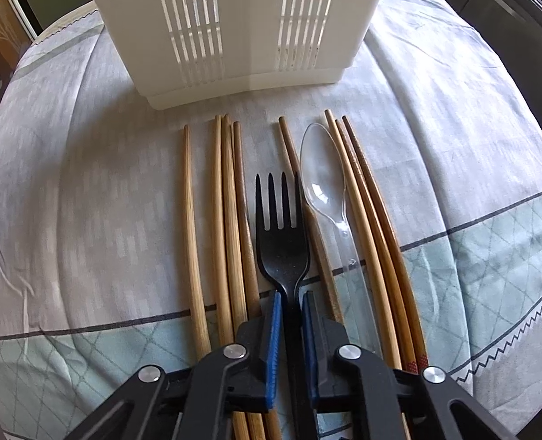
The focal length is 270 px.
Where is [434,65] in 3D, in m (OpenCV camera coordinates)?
(0.147, -0.147, 0.188)

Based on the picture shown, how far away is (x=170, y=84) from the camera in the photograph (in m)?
0.139

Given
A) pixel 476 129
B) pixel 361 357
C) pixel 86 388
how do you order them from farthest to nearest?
1. pixel 476 129
2. pixel 86 388
3. pixel 361 357

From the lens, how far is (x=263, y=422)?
0.364ft

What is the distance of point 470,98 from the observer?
0.592ft

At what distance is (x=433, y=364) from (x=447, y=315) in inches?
1.19

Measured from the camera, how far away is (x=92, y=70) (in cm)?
17.4

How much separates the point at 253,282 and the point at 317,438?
8.9 cm

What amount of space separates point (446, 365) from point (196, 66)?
0.741 ft

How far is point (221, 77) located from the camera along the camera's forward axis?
144 mm

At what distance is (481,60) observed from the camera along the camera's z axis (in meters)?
0.205

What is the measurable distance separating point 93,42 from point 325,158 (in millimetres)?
261

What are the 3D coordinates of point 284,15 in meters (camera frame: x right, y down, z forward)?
(0.005, -0.101, 0.107)

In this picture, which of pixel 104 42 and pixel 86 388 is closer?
pixel 86 388

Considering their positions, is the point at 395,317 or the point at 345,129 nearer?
the point at 395,317

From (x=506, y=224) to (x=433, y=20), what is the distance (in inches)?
10.20

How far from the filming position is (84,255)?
13.2cm

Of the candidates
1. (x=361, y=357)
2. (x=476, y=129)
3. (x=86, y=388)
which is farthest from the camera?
(x=476, y=129)

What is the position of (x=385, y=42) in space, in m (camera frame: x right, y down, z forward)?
(0.099, -0.162, 0.190)

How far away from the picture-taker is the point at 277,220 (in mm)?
141

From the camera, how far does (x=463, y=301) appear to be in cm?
13.1

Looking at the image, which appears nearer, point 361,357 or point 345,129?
point 361,357

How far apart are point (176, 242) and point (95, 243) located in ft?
0.173
